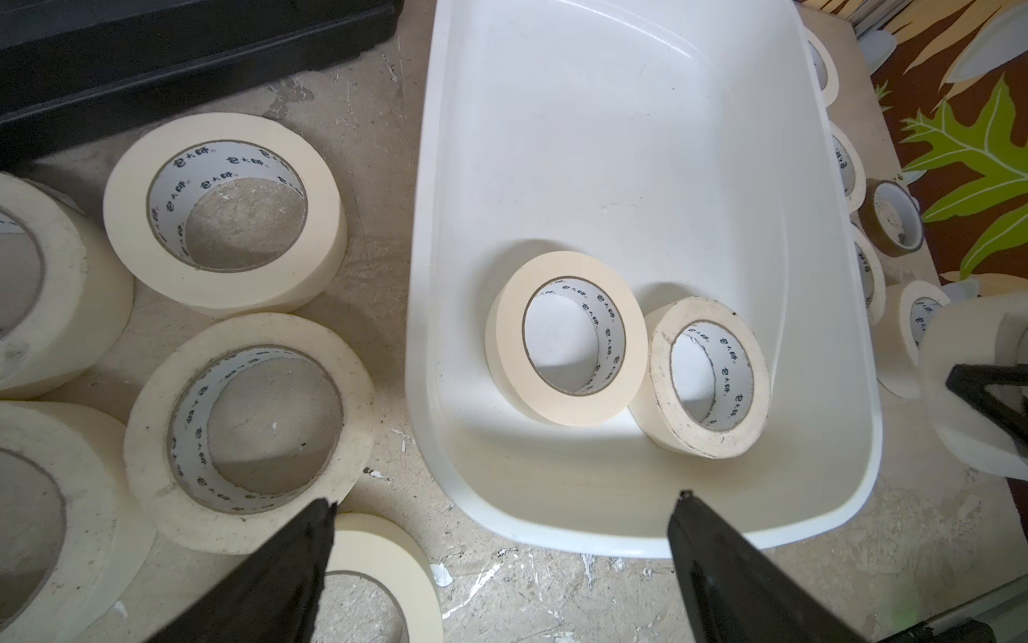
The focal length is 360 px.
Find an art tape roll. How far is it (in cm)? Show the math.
Position in the image: (205, 150)
Edge pixels: (215, 113), (233, 314)
Span in the image = √((233 - 215)² + (314 - 113)²) = 202 px
Physical span ≈ 11.8 cm
Distance = focal length · physical span / span in the image = 360 · 11.8 / 202 = 21.0 cm
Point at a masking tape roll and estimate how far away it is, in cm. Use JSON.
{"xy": [83, 296], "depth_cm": 18.3}
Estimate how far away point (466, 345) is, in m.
0.264
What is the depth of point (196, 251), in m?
0.232
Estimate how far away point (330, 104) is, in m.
0.280
